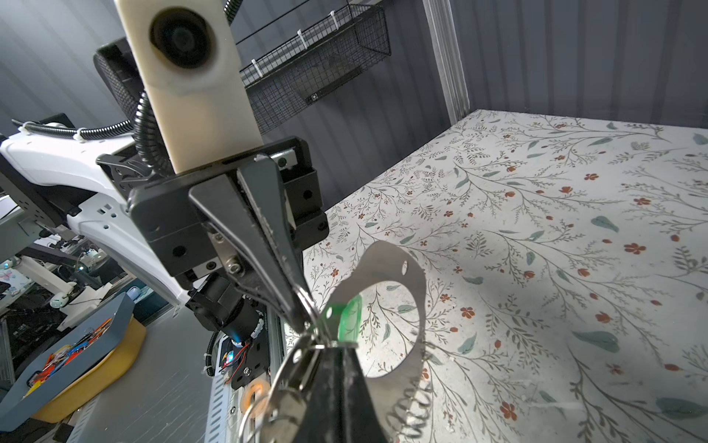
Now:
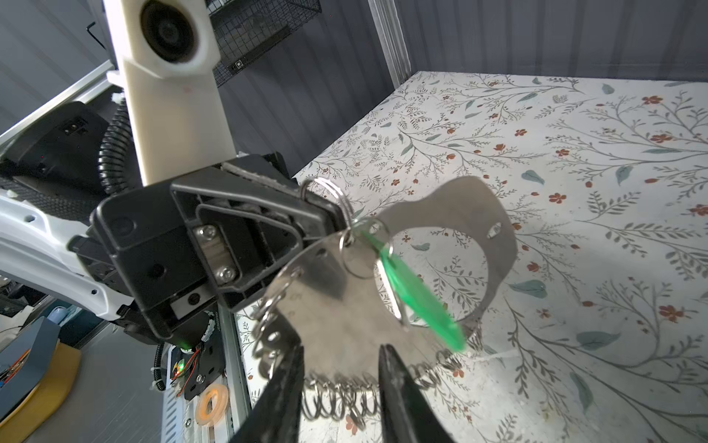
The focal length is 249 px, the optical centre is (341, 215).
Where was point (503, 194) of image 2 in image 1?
[568, 237]
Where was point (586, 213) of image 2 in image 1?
[671, 269]
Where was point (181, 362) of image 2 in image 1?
[231, 353]
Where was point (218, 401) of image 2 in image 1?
[261, 395]
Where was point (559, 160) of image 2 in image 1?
[638, 209]
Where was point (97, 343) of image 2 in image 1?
[160, 324]
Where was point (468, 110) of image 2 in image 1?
[530, 151]
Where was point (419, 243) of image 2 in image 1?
[472, 276]
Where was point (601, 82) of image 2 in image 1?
[693, 131]
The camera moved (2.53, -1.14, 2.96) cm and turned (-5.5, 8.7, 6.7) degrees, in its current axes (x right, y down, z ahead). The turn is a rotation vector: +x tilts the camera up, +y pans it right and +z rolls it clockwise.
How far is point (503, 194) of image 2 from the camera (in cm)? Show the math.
Same point in image 1: (568, 237)
Lens distortion: small
Without the rotation = (568, 237) rotated by (5.5, -8.7, -6.7) degrees = (507, 190)
Disparity in x = 507 - 503 = 4 px, too small to triangulate
Estimated depth ≈ 35.4 cm
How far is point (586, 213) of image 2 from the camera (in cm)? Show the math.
Same point in image 1: (671, 269)
Lens distortion: small
Without the rotation = (671, 269) rotated by (5.5, -8.7, -6.7) degrees = (584, 208)
Disparity in y = 208 - 213 = -5 px, too small to triangulate
Estimated depth ≈ 28.7 cm
